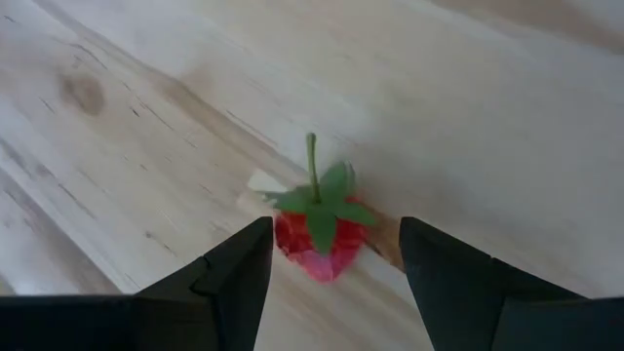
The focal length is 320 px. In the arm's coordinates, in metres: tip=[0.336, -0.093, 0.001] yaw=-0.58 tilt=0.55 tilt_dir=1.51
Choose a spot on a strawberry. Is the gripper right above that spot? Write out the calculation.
Strawberry: at (321, 234)
Where the gripper would land: (348, 232)
Error right in the image ≈ -0.009 m
Error up in the image ≈ 0.000 m
Image right, in the arm's axes = (cos(yaw), sin(yaw)) = (cos(-0.58), sin(-0.58)) = (0.836, -0.548)
Image up, in the arm's axes = (-sin(yaw), cos(yaw)) = (0.548, 0.836)
Move = error right * image right + error up * image up = -0.009 * (0.836, -0.548) + 0.000 * (0.548, 0.836) = (-0.008, 0.005) m
New position = tip + move = (0.336, -0.093) + (-0.008, 0.005) = (0.328, -0.088) m
Distance to move = sqrt((-0.008)^2 + 0.005^2) = 0.009 m
Lined up (within 0.02 m)? 0.009 < 0.02, so yes
